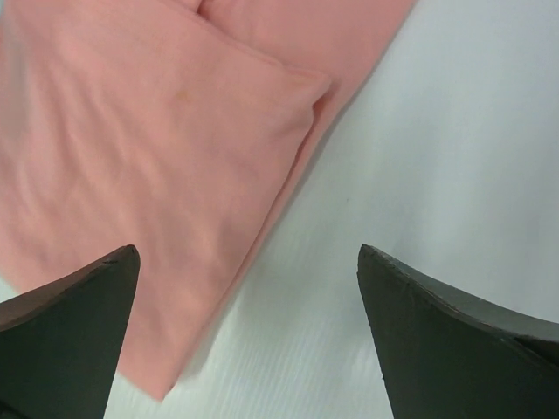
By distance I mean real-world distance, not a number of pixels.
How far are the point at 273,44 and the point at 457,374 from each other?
7.91 inches

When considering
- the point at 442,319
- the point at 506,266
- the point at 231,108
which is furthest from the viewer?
the point at 231,108

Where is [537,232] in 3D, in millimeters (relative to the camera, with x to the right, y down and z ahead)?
(130, 12, 199)

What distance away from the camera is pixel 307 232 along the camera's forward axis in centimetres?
21.2

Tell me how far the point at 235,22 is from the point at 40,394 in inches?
8.65

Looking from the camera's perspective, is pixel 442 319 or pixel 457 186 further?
pixel 457 186

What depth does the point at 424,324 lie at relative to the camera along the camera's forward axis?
0.095 meters

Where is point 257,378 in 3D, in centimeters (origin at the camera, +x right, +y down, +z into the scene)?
(-1.3, 9.3, 20.6)

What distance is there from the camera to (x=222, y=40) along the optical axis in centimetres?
22.9

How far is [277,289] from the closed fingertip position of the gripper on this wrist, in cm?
6.8

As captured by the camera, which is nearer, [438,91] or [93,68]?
[438,91]

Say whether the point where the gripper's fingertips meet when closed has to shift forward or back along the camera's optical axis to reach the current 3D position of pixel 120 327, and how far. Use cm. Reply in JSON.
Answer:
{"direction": "back", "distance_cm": 2.4}

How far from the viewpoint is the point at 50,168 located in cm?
23.4

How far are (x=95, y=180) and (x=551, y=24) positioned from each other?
0.272m

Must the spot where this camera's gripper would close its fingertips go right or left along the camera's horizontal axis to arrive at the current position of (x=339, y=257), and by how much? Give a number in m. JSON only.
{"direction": "right", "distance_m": 0.045}

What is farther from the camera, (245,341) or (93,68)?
(93,68)

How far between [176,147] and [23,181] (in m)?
0.108

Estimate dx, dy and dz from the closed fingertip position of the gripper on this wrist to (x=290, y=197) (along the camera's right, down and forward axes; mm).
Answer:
(19, -24, 66)

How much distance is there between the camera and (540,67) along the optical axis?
208 mm

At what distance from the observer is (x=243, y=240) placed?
21.4 centimetres

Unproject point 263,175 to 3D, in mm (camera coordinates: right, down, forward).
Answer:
(-10, -19, 217)

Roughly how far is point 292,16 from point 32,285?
0.231 m

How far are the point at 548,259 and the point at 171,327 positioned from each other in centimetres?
20.1

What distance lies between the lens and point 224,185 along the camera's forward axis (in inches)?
8.63

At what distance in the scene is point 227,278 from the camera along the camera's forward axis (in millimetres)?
212

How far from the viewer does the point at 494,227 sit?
0.202 metres

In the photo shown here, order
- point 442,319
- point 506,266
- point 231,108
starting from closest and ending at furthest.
point 442,319
point 506,266
point 231,108
